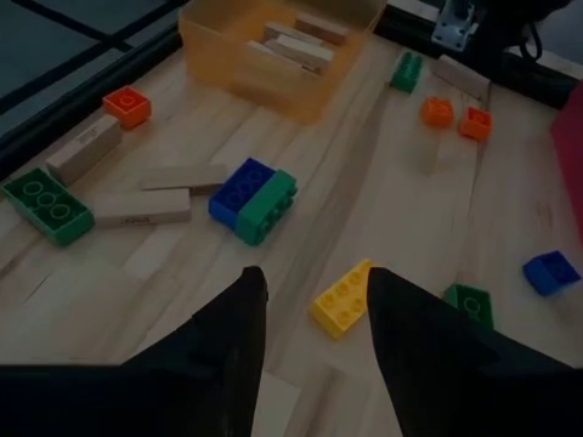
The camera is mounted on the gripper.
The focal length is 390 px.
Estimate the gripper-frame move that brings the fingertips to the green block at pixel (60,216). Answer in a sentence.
In the end effector's own frame, reaching the green block at pixel (60,216) takes a move of 180 millimetres left, 41 millimetres down and 179 millimetres forward.
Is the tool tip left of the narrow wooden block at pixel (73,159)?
No
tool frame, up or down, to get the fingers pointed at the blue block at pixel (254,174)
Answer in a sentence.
In the tool frame, pointing straight at the blue block at pixel (254,174) requires the gripper to move down.
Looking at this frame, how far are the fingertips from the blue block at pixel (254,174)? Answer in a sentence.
The Euclidean distance from the gripper fingertips to the blue block at pixel (254,174) is 253 millimetres.
